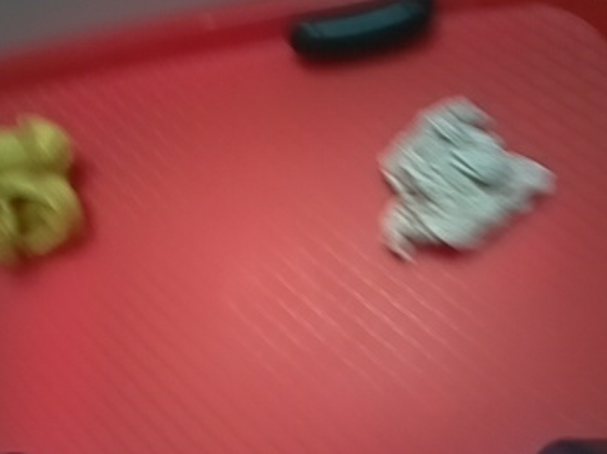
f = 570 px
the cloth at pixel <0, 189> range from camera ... 30.3 centimeters
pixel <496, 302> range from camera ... 29.9 centimeters
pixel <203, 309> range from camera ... 31.4 centimeters
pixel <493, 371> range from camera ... 28.9 centimeters
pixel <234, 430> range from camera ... 29.4 centimeters
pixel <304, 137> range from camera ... 33.8 centimeters
